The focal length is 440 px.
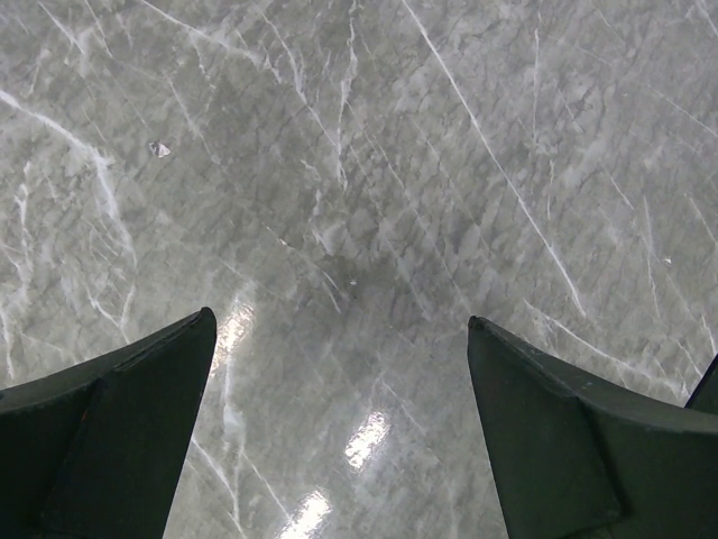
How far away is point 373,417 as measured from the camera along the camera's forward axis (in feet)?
0.984

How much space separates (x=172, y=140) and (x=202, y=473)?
224 mm

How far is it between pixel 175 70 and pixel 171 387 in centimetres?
26.9

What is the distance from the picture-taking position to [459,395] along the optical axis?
0.308 m

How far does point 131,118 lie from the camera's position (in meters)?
0.299

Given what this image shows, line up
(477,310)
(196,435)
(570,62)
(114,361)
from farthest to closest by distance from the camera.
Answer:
1. (570,62)
2. (477,310)
3. (196,435)
4. (114,361)

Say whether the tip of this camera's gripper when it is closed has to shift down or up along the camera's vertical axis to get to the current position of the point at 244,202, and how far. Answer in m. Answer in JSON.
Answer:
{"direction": "up", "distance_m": 0.066}

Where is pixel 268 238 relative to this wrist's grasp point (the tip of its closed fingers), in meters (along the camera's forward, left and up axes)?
(0.153, 0.055, 0.041)

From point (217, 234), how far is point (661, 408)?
272 millimetres

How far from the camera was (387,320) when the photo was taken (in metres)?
0.307

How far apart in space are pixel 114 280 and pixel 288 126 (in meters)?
0.158

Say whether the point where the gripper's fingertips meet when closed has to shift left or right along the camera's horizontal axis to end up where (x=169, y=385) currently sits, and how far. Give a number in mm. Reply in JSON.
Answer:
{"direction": "left", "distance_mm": 43}

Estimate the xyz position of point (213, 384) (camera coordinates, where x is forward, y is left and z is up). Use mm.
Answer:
(290, 95, -74)

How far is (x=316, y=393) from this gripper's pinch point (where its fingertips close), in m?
0.162

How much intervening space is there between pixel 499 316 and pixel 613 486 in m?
0.260

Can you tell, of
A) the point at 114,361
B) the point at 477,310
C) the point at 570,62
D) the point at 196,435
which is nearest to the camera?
the point at 114,361

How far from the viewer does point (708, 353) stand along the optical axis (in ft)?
1.095

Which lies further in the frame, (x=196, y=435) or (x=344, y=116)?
(x=344, y=116)

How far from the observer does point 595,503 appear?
0.072 m

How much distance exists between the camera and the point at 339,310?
0.304m

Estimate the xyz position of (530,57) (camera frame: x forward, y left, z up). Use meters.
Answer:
(0.339, -0.135, 0.167)

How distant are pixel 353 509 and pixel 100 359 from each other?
9.66 inches

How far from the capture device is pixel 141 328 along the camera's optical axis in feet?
0.943

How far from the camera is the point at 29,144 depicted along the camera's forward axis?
29.0 centimetres

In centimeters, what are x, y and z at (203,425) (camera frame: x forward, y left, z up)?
(28.7, 10.1, -10.0)

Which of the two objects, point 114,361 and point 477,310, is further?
point 477,310
